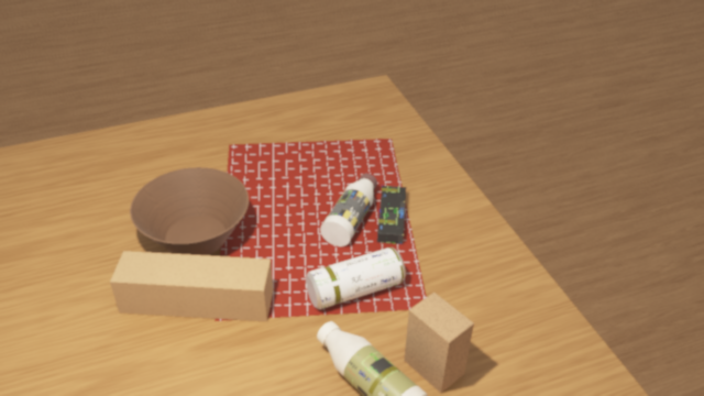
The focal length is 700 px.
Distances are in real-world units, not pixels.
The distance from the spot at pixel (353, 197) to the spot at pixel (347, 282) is 18 cm.
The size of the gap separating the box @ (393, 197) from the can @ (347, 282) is 5 cm.
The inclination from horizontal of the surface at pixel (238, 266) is 0°.
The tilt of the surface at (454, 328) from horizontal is 1°.
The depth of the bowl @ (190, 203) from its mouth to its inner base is 7 cm.
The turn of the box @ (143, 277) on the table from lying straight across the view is 4°.
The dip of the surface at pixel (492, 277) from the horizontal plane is 0°.
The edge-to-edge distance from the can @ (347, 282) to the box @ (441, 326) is 10 cm.
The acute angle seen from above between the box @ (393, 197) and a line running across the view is 85°.
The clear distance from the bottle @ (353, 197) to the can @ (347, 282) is 5 cm.
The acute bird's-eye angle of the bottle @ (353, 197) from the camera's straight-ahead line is 22°.
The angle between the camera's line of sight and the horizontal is 40°.
